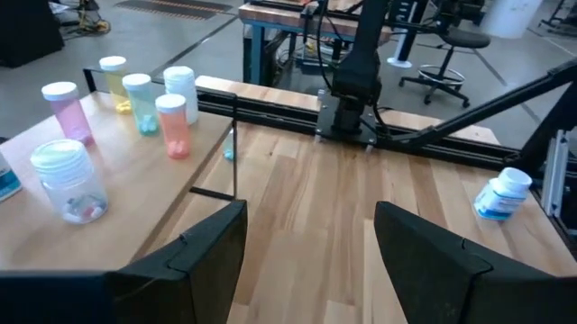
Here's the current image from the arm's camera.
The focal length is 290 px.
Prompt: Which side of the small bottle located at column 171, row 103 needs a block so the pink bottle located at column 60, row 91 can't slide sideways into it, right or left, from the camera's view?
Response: left

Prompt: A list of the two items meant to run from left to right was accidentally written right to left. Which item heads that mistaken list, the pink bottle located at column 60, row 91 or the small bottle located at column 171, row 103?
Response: the small bottle

